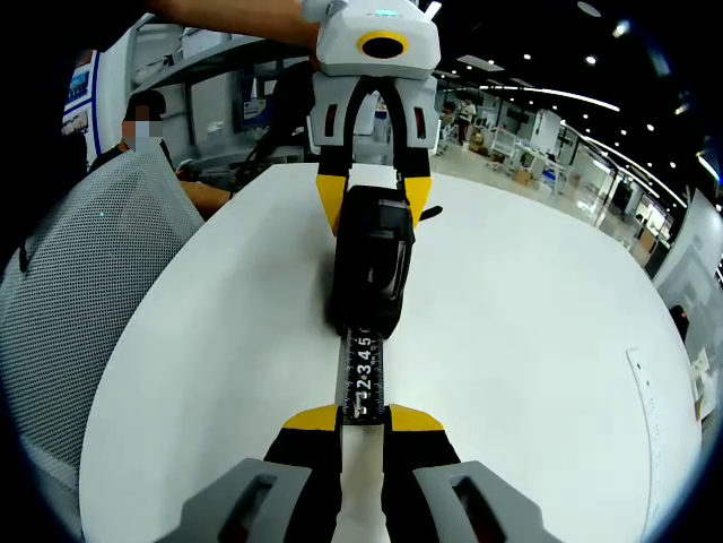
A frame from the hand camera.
- the case @ <373, 261> distance from viewpoint: 5.2 inches
- far object the spot at <237, 458> vs the spot at <522, 140>: The spot at <522, 140>
- distance from camera to the spot at <235, 423>: 4.5 inches
- spatial distance the case @ <373, 261> to the spot at <512, 327>: 5.8 inches
- the spot at <486, 170>/the spot at <512, 327> farther from lens: The spot at <486, 170>
- the spot at <521, 145> distance to camera: 123.9 inches
- the spot at <237, 458> / the spot at <235, 423> distance: 0.9 inches
- the spot at <430, 334> depth estimate: 6.9 inches
